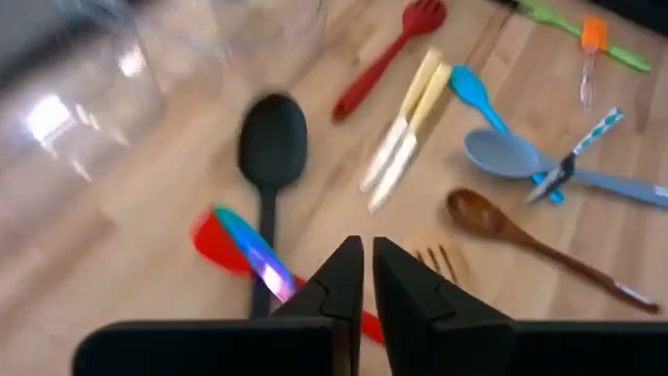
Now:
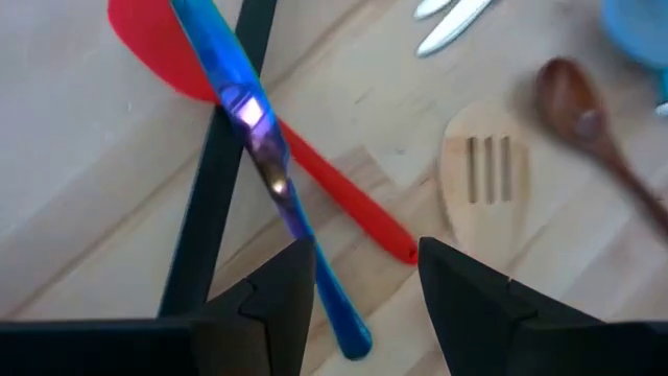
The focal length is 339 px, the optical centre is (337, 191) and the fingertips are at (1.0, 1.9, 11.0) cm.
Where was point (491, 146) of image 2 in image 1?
[433, 255]
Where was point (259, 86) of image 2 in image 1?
[277, 256]
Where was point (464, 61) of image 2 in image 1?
[398, 208]
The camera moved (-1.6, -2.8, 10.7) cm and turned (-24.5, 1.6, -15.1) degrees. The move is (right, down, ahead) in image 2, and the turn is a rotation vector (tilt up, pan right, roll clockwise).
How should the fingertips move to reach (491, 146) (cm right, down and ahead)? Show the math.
Match in image 1: (433, 255)
Lens distortion: small
Without the rotation = (433, 255) rotated by (24.5, -1.6, 15.1) degrees = (422, 131)
Shift in x = 422 - 491 = -69 px
Pixels from centre = 422 - 337 = 85 px
Depth = (focal length · move right - pixels from centre · move ahead) / shift = (339 · (-1.6) - 85 · 10.7) / (-69) = (-542.4 - 909.5) / (-69) = -1451.9 / (-69) = 21.0 cm
Right of the camera = (x - centre x) · depth / focal length = (491 - 337) · 21.0 / 339 = 9.5 cm
Down from the camera = (y - centre y) · depth / focal length = (146 - 191) · 21.0 / 339 = -2.8 cm
Offset = (right, down, depth) - fingertips = (9.5, -2.8, 21.0) - (1.0, 1.9, 11.0) = (8.5, -4.7, 10.0) cm
Would the fingertips close on that exact spot? no
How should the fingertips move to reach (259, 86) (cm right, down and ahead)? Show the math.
Match in image 1: (277, 256)
Lens distortion: small
Without the rotation = (277, 256) rotated by (24.5, -1.6, 15.1) degrees = (270, 90)
Shift in x = 270 - 259 = 11 px
Pixels from centre = 270 - 337 = -67 px
Depth = (focal length · move right - pixels from centre · move ahead) / shift = (339 · (-1.6) - (-67) · 10.7) / 11 = (-542.4 - (-716.9)) / 11 = 174.5 / 11 = 15.9 cm
Right of the camera = (x - centre x) · depth / focal length = (259 - 337) · 15.9 / 339 = -3.7 cm
Down from the camera = (y - centre y) · depth / focal length = (86 - 191) · 15.9 / 339 = -4.9 cm
Offset = (right, down, depth) - fingertips = (-3.7, -4.9, 15.9) - (1.0, 1.9, 11.0) = (-4.7, -6.8, 4.9) cm
Would the fingertips close on that exact spot? no
